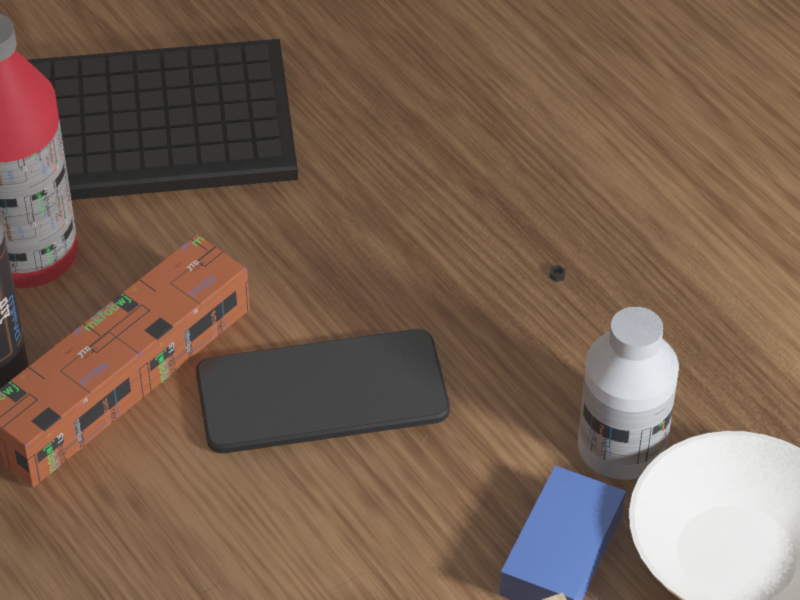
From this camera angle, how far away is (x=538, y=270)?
1.496 metres

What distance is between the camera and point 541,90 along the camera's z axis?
1.607 metres

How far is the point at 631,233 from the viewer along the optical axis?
1518mm

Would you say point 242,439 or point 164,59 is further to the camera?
point 164,59

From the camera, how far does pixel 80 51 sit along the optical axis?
5.351ft

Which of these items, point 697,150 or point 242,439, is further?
point 697,150

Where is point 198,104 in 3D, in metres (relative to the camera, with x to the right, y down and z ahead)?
(-0.138, -0.134, 1.573)

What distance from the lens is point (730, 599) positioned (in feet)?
4.345

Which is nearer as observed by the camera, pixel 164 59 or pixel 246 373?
pixel 246 373

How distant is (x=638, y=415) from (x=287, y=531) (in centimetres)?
21.8

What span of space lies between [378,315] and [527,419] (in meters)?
0.125

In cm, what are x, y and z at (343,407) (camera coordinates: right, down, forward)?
(-3.5, 6.6, 141.0)

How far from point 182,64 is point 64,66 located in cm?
8.2

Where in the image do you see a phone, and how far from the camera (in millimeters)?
(321,391), 1418 millimeters

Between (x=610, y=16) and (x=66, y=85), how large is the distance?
0.394 meters

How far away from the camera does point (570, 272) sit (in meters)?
1.495

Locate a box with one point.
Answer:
[118,357]

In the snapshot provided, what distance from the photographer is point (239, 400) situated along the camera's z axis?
141.3 centimetres

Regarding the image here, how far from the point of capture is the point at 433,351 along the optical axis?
56.69 inches
